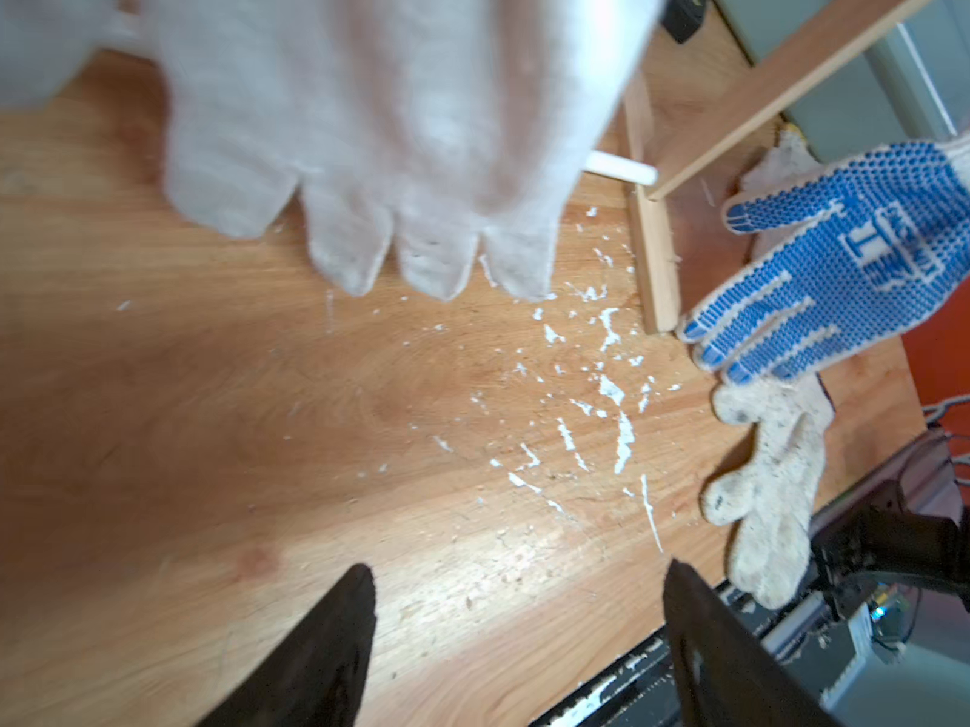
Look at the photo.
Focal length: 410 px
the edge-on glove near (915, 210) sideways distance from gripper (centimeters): 21.8 to the right
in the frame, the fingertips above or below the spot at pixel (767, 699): above
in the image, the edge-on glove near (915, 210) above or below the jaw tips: above
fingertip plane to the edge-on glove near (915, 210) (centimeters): 16.8
